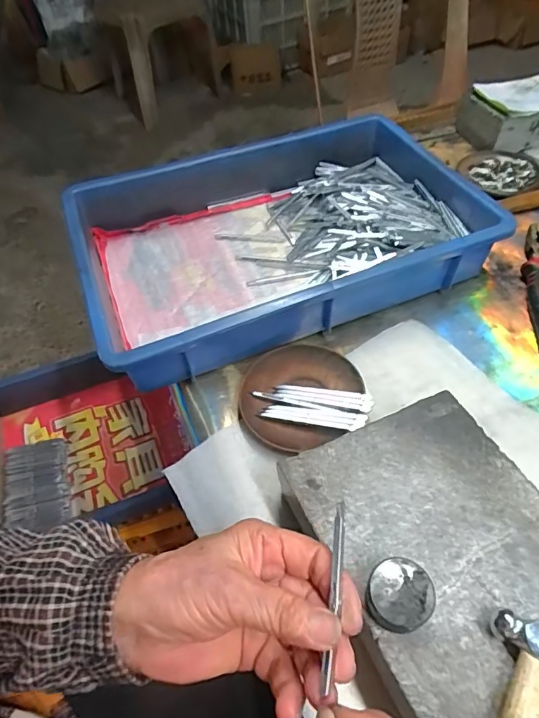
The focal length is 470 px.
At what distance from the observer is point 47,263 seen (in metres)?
1.412

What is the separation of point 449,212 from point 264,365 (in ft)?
0.946

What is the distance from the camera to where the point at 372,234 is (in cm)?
54.3

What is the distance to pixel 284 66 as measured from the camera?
1.974m

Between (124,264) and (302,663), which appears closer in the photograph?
(302,663)

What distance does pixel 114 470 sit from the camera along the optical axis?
0.720 m

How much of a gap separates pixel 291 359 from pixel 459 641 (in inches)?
10.53

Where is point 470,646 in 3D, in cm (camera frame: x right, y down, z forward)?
(11.7, 16.8, 27.2)

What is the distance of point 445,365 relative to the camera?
0.461 m

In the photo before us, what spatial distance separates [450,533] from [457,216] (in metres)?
0.374

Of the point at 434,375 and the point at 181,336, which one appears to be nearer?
the point at 181,336

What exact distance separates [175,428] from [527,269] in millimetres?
543

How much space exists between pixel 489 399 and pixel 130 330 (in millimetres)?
369

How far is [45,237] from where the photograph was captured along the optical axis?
145.3 centimetres

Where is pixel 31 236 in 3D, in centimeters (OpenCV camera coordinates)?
(-76.3, -39.3, 149.8)

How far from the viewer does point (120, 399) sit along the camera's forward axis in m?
0.801

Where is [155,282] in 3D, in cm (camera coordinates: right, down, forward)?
(-13.2, -9.0, 54.3)

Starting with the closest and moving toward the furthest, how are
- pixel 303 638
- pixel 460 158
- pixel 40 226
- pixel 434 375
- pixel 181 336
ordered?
pixel 303 638, pixel 181 336, pixel 434 375, pixel 460 158, pixel 40 226

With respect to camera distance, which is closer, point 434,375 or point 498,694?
point 498,694

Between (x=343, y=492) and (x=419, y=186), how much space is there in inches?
16.17

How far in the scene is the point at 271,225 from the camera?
60.1cm

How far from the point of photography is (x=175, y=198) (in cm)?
59.2

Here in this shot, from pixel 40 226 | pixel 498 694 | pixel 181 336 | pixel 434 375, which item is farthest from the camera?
pixel 40 226
